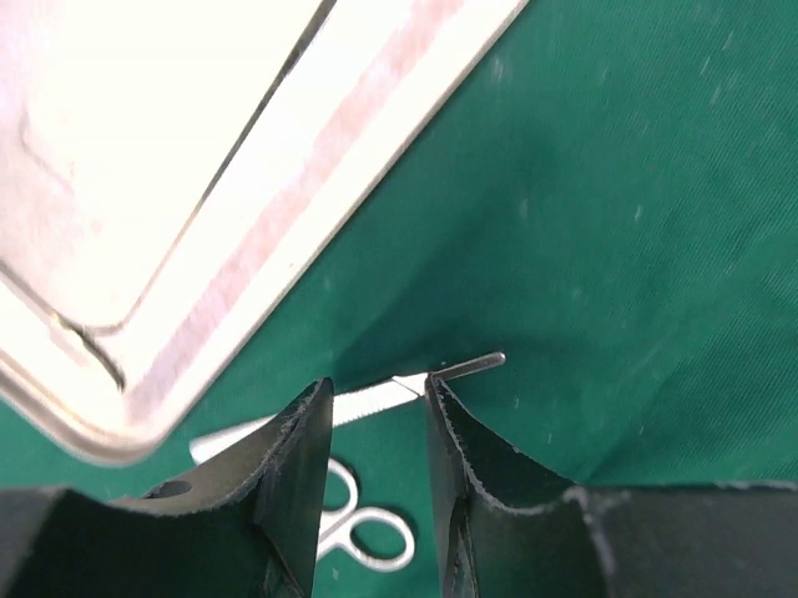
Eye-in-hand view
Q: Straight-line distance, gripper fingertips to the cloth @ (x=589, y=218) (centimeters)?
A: 7.5 centimeters
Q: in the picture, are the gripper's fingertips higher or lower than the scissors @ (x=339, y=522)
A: Higher
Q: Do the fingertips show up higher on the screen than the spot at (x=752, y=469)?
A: Yes
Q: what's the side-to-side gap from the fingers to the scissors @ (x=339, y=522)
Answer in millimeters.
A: Left by 17 millimeters
